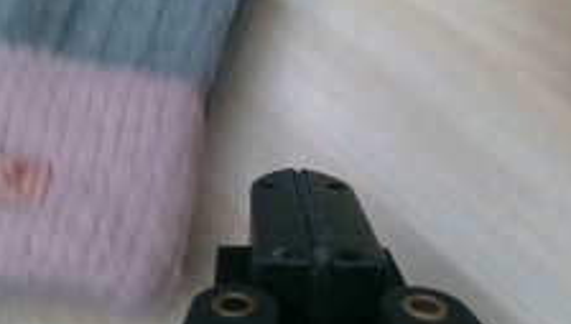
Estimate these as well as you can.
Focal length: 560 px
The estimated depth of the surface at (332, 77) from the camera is 16 cm.
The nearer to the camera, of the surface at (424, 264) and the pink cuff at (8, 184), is the pink cuff at (8, 184).
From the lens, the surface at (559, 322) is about 13 cm away.
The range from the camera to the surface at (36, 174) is 12 cm.
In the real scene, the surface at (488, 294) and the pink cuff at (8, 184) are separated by 11 cm, point to point.
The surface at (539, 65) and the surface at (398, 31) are 4 cm apart.
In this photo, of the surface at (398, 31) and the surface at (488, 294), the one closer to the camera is the surface at (488, 294).
